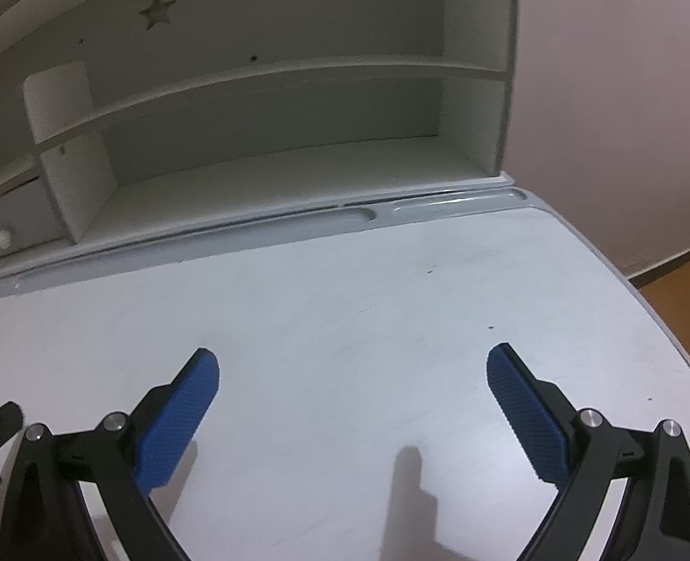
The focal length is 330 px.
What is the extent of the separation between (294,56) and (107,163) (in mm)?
296

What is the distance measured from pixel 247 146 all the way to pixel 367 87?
18.2 cm

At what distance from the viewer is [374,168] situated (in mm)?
376

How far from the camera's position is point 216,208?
1.060 ft

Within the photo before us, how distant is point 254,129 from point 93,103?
0.789 ft

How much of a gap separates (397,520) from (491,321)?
0.134m

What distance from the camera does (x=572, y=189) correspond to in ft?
2.076

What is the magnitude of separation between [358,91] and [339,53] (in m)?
0.061

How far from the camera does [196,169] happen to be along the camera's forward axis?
40.7 cm

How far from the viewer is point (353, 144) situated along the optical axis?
0.435m

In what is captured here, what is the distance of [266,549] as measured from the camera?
112 millimetres

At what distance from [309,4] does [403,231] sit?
310mm

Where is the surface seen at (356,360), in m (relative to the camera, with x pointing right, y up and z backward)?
(0.006, -0.046, -0.187)

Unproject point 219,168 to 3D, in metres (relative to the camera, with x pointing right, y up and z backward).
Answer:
(-0.165, 0.144, -0.400)

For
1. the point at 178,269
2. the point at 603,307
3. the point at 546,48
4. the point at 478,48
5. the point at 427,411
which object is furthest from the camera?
the point at 546,48

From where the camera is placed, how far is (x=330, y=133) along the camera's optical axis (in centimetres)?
43.0

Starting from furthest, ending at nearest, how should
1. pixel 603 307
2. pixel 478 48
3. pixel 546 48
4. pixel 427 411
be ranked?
pixel 546 48 > pixel 478 48 > pixel 603 307 > pixel 427 411

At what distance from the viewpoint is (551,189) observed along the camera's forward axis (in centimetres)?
62.0

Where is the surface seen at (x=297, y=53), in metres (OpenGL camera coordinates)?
(-0.060, 0.283, -0.347)

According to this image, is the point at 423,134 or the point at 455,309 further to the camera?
the point at 423,134

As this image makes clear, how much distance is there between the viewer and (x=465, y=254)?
251 mm

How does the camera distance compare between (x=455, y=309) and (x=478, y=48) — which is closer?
(x=455, y=309)

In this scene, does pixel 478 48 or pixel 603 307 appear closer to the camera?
pixel 603 307
